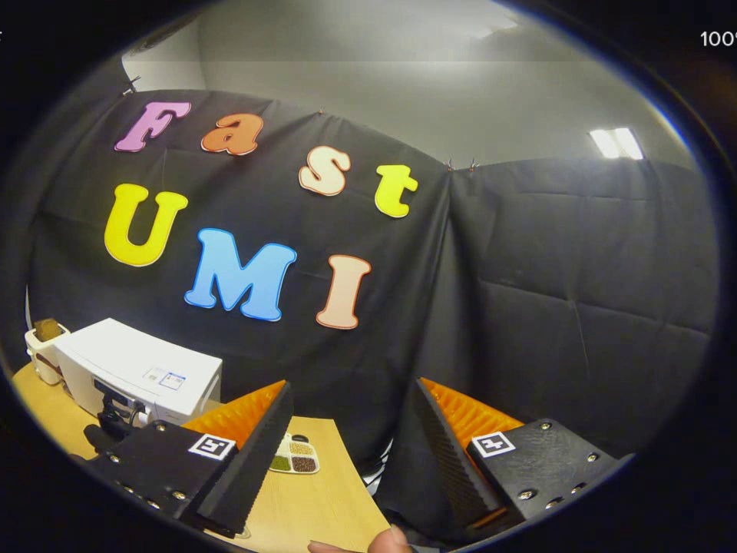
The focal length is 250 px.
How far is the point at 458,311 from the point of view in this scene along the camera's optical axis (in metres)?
0.853

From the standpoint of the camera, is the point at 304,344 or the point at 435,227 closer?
the point at 304,344

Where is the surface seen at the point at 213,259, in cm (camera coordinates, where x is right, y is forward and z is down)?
(-45.4, 61.8, -5.8)

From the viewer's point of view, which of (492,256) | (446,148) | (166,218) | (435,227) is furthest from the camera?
(446,148)

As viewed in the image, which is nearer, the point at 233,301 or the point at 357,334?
the point at 233,301

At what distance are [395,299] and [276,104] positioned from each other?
3.334ft

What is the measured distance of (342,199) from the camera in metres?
0.816

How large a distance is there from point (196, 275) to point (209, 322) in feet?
0.541

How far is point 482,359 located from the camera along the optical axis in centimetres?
72.1

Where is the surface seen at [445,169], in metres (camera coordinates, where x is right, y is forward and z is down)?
(0.395, 1.081, -0.608)

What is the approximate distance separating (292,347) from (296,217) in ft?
1.537

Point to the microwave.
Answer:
[143,376]

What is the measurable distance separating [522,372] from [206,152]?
1.307m

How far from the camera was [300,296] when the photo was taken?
733 mm

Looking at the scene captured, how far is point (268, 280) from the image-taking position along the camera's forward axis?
0.689m

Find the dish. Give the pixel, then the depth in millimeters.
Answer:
(295, 458), 442 millimeters

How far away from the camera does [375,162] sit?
2.936ft

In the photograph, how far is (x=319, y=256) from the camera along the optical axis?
0.767 metres

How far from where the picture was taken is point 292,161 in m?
0.736
